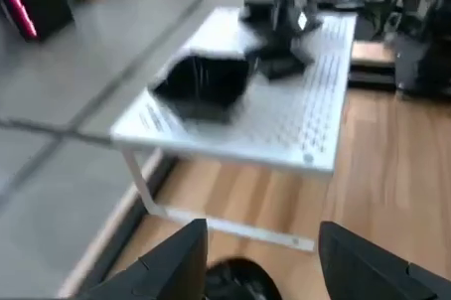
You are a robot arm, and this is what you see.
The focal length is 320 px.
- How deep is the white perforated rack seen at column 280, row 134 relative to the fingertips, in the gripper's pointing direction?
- 201 millimetres
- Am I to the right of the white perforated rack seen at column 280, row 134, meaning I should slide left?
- No
